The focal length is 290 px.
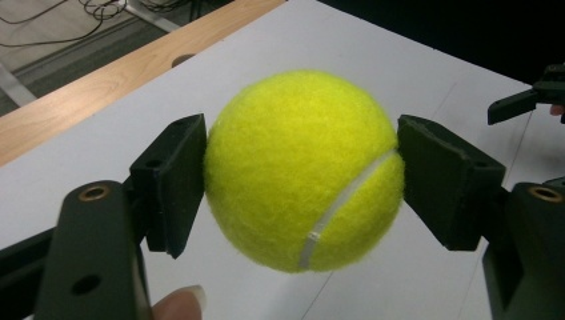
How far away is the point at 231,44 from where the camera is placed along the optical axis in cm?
41.8

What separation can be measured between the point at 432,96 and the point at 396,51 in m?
0.103

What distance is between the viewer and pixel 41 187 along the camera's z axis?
264mm

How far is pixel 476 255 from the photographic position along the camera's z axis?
0.808ft

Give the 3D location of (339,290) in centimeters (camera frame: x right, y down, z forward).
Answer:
(4.4, 10.0, 22.3)

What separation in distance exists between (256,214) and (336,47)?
1.344 feet

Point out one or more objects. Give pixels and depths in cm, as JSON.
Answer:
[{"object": "yellow tennis ball", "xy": [303, 171], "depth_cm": 6.4}]

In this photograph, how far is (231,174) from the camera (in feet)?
0.234

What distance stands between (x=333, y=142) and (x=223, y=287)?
192mm

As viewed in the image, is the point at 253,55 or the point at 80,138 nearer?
the point at 80,138

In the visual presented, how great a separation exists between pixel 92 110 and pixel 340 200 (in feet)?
1.286

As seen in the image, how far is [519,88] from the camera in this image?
0.389 meters

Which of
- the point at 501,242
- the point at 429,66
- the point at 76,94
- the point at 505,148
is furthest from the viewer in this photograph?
the point at 429,66

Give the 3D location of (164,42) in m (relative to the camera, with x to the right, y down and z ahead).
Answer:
(-0.186, -0.187, 0.454)

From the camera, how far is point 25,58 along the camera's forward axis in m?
1.473

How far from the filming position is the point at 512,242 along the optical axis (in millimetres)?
68

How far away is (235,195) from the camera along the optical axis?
0.071 meters

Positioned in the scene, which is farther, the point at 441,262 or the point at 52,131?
the point at 52,131
